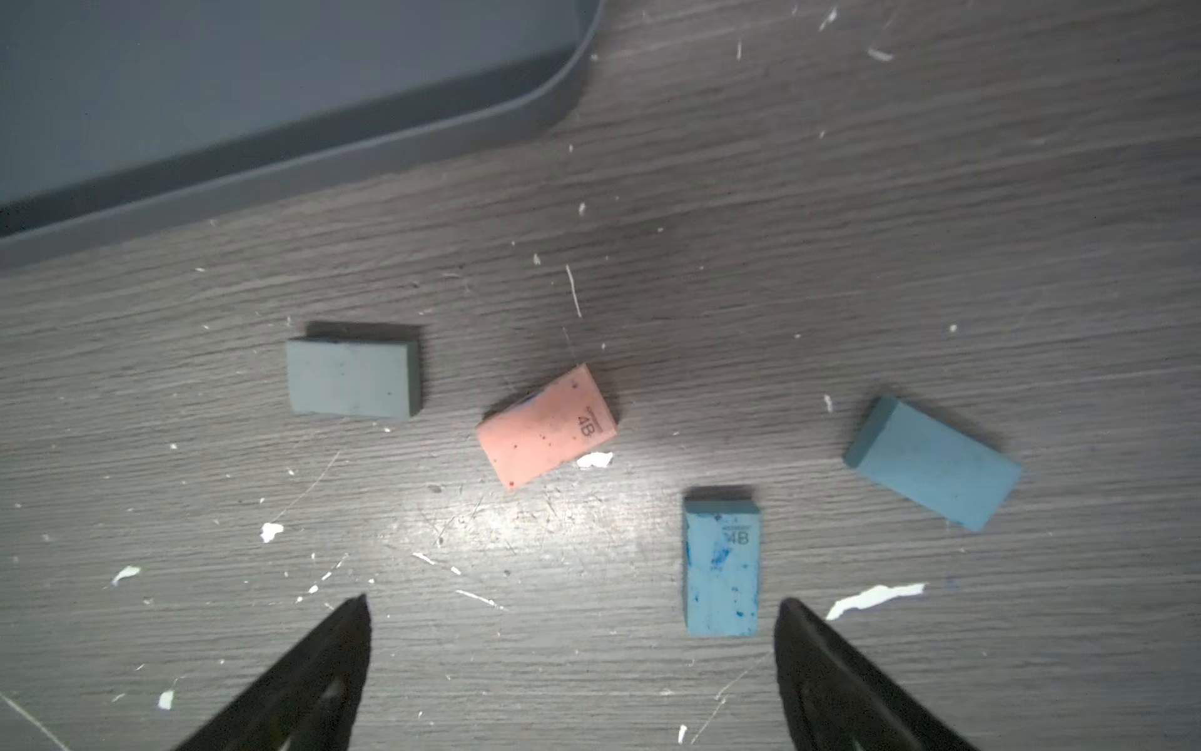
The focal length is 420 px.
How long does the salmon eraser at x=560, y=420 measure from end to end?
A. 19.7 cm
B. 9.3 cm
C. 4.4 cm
C
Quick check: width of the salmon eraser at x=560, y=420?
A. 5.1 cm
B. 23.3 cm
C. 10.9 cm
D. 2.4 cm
D
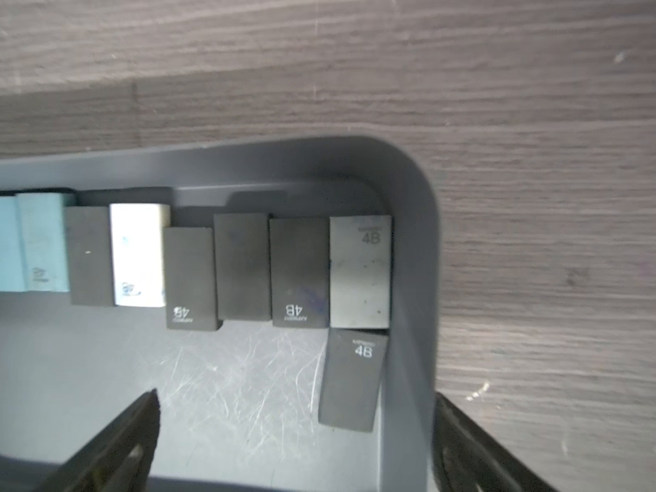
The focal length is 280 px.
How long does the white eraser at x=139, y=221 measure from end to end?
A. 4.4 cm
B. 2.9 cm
A
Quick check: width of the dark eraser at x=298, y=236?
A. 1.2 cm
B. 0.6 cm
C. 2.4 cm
C
